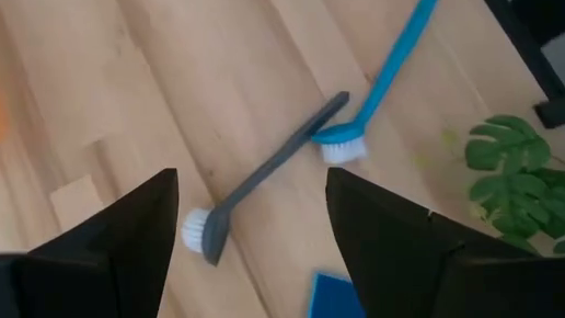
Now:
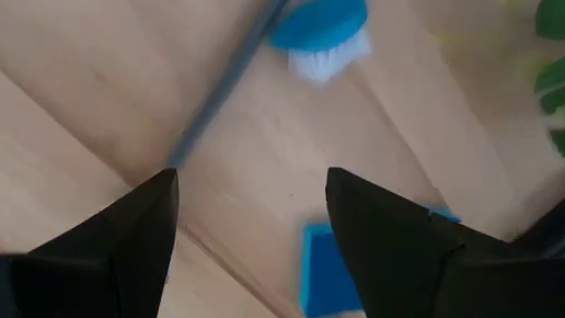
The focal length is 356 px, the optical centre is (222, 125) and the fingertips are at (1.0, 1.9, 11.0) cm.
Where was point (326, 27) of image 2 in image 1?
[341, 133]
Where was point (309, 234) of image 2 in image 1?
[317, 279]
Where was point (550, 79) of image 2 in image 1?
[477, 191]
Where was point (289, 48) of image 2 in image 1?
[320, 141]
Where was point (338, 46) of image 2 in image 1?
[346, 143]
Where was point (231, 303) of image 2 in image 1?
out of view
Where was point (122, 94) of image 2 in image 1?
[226, 146]
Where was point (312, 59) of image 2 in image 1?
[331, 148]
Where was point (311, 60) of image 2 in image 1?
[331, 148]
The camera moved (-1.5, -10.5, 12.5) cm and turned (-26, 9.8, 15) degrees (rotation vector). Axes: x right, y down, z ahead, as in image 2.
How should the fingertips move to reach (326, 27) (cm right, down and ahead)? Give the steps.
Same point in image 1: (341, 133)
Lens distortion: small
With the camera's turn undone = (341, 133) rotated by (26, -9.8, -15) degrees = (261, -61)
Shift in y = -61 - 27 = -88 px
Pixels from centre = -61 - 125 = -186 px
Depth = (focal length × move down - pixels from centre × move ahead) / shift = (356 × (-10.5) - (-186) × 12.5) / (-88) = (-3738 - (-2325)) / (-88) = -1413 / (-88) = 16.1 cm
Right of the camera = (x - centre x) × depth / focal length = (326 - 222) × 16.1 / 356 = 4.7 cm
Down from the camera = (y - centre y) × depth / focal length = (27 - 125) × 16.1 / 356 = -4.4 cm
Offset = (right, down, depth) - fingertips = (4.7, -4.4, 16.1) - (1.0, 1.9, 11.0) = (3.7, -6.3, 5.1) cm
Would the fingertips close on that exact spot? no
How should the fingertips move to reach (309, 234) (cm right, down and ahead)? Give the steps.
Same point in image 1: (317, 279)
Lens distortion: small
With the camera's turn undone = (317, 279) rotated by (26, -9.8, -15) degrees = (262, 89)
Shift in y = 89 - 234 = -145 px
Pixels from centre = 89 - 125 = -36 px
Depth = (focal length × move down - pixels from centre × move ahead) / shift = (356 × (-10.5) - (-36) × 12.5) / (-145) = (-3738 - (-450)) / (-145) = -3288 / (-145) = 22.7 cm
Right of the camera = (x - centre x) × depth / focal length = (309 - 222) × 22.7 / 356 = 5.5 cm
Down from the camera = (y - centre y) × depth / focal length = (234 - 125) × 22.7 / 356 = 7.0 cm
Offset = (right, down, depth) - fingertips = (5.5, 7.0, 22.7) - (1.0, 1.9, 11.0) = (4.5, 5.1, 11.7) cm
Would the fingertips close on that exact spot? no
